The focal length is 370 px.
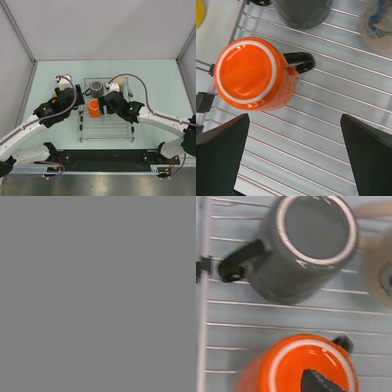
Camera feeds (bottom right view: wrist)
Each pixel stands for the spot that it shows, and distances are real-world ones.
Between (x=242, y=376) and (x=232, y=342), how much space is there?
8.4cm

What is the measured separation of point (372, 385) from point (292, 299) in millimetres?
151

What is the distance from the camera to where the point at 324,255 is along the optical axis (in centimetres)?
32.0

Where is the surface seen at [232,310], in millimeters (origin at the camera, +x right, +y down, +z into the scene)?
(-69, 18, 411)

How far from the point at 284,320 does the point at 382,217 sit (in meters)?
0.149

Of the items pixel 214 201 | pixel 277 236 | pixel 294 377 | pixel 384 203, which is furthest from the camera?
pixel 214 201

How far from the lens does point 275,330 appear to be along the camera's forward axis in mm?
420

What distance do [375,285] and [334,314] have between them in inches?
2.54

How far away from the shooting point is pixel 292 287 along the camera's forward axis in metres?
0.347

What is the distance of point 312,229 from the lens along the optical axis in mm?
324

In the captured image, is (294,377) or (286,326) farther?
(286,326)

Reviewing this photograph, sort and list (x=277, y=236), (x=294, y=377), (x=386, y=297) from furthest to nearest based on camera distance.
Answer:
(x=386, y=297), (x=277, y=236), (x=294, y=377)

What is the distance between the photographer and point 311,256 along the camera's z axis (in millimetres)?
315

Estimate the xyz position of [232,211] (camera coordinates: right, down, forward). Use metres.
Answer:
(-0.076, -0.101, 0.454)

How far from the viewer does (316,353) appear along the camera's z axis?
293 mm

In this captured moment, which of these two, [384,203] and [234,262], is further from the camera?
[384,203]

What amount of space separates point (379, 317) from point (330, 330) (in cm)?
7.2

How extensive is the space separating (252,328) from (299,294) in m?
0.081

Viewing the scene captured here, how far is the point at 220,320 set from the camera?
402mm

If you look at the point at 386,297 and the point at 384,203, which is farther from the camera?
the point at 386,297

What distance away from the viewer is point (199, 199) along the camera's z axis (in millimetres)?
444

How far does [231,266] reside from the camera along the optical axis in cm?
32.9

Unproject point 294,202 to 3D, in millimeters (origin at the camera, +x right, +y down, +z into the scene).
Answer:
(-1, -77, 326)
